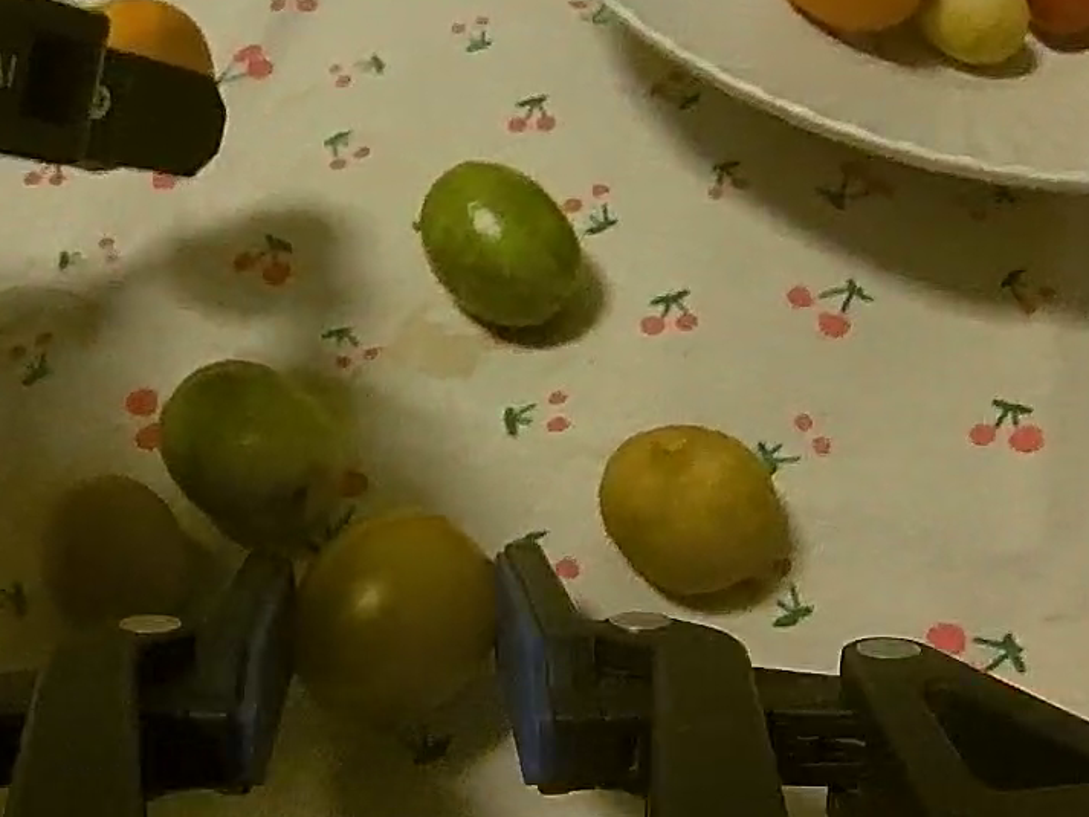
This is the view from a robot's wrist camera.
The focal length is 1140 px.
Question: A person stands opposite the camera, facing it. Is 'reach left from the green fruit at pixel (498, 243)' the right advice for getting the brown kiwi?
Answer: no

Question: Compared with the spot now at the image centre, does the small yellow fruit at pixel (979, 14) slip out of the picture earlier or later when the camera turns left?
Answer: earlier

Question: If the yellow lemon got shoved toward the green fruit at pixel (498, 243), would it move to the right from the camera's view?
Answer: no

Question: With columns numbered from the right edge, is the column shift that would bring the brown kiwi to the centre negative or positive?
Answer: negative

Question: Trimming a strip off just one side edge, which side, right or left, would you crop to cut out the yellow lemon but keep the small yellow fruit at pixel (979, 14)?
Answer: left

